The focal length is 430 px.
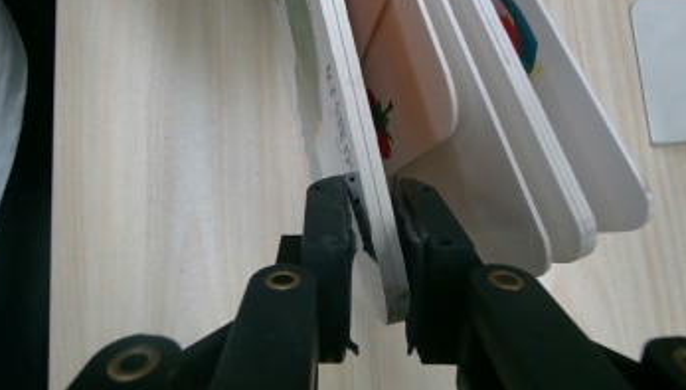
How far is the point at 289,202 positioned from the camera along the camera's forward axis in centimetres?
21.1

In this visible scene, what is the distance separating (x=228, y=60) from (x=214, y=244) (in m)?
0.09

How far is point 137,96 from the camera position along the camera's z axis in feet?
0.69

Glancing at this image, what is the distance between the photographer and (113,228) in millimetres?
201

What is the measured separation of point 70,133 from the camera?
204 mm

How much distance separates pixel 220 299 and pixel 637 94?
0.805 feet

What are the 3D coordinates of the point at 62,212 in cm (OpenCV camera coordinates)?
(-13.4, 0.8, 20.0)

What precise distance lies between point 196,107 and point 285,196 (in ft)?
0.21

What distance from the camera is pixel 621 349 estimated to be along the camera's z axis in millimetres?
220

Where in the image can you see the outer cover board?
(346, 96)

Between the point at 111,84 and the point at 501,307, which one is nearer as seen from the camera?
the point at 501,307

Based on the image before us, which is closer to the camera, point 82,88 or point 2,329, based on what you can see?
point 82,88

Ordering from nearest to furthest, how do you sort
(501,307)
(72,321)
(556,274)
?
1. (501,307)
2. (72,321)
3. (556,274)

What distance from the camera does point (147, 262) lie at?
0.659ft

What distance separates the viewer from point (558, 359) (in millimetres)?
53

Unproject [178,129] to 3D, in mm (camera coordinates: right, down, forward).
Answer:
(-81, -32, 210)

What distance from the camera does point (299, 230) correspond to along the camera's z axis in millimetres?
210

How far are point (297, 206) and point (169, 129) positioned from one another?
7.4cm
